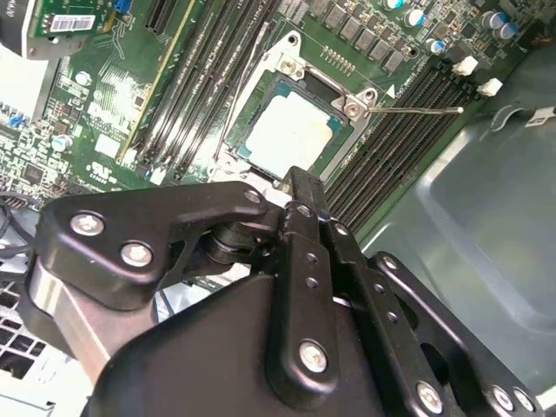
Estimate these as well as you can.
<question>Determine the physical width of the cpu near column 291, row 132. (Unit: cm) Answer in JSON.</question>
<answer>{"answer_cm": 4.5}</answer>
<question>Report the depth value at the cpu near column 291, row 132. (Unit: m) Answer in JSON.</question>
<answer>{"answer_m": 0.212}</answer>
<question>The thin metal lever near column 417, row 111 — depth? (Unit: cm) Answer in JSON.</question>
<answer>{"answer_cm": 20.8}</answer>
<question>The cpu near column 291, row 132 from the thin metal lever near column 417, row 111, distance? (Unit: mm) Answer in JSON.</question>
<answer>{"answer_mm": 78}</answer>
